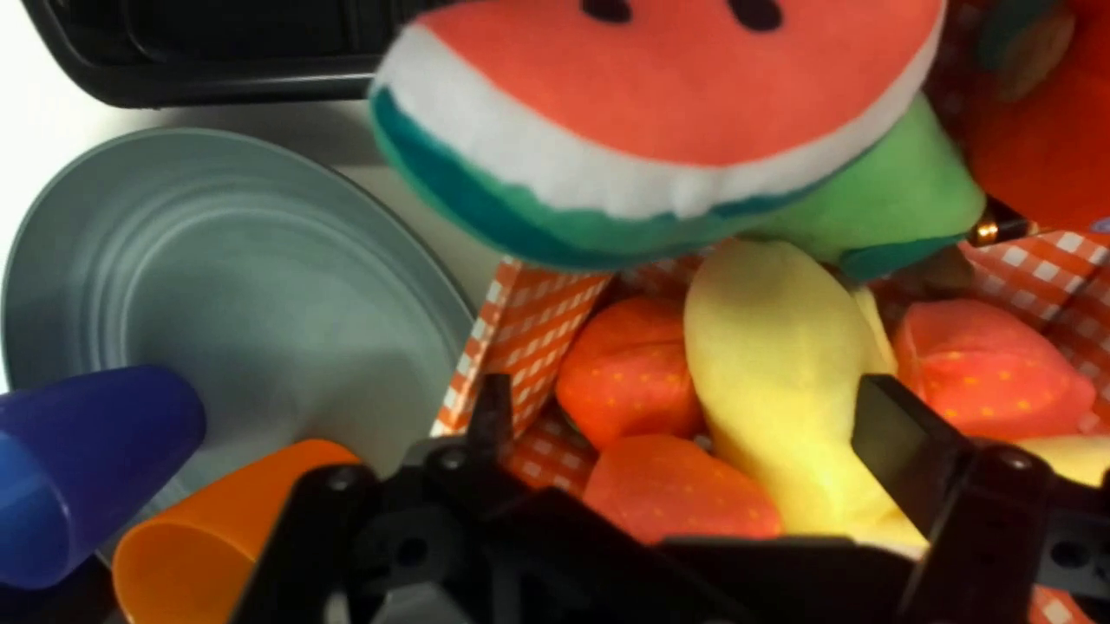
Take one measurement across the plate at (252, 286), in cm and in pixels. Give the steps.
Actual span ≈ 15.2 cm
Edge pixels: (77, 158), (327, 438)
Apparent span = sqrt((327 - 77)^2 + (438 - 158)^2) = 375 px
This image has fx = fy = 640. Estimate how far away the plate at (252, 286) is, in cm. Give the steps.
Depth = focal length * actual span / apparent span = 640 * 15.2 / 375 = 25.9 cm
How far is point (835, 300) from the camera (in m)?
0.158
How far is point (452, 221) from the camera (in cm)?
8.7
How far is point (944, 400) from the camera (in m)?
0.165
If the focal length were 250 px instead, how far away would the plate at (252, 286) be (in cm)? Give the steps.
Depth = focal length * actual span / apparent span = 250 * 15.2 / 375 = 10.1 cm
